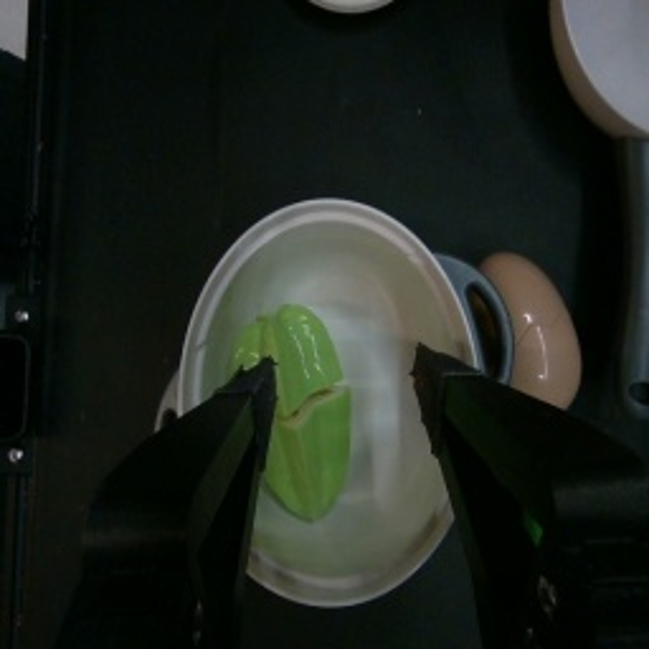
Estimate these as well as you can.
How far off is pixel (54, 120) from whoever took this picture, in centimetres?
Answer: 22.2 cm
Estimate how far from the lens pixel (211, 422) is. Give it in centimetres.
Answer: 9.7 cm
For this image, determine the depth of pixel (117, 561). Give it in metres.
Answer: 0.070 m
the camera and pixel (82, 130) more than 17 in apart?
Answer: no
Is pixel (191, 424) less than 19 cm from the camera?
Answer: yes
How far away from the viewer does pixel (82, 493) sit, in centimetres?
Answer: 21.0 cm
